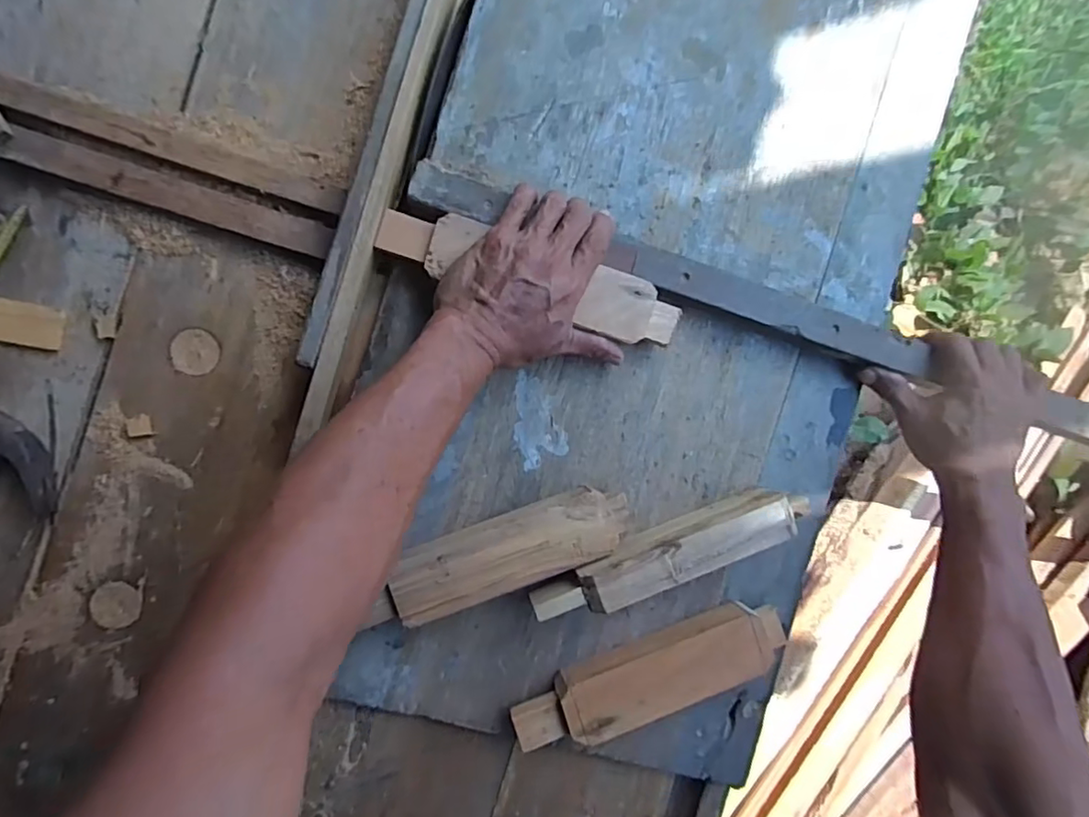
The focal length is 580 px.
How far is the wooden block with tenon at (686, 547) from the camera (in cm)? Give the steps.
Edge pixels: (533, 610), (808, 497)
Physical size ≈ 23.1 cm
Size in the image = √((808 − 533)² + (610 − 497)²) = 297 px
Distance = focal length × physical size / size in the image = 580 × 23.1 / 297 = 45.1 cm
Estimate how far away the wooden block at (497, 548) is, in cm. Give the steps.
Edge pixels: (371, 608), (629, 513)
Physical size ≈ 20.9 cm
Size in the image = √((629 − 371)² + (608 − 513)²) = 275 px
Distance = focal length × physical size / size in the image = 580 × 20.9 / 275 = 44.1 cm
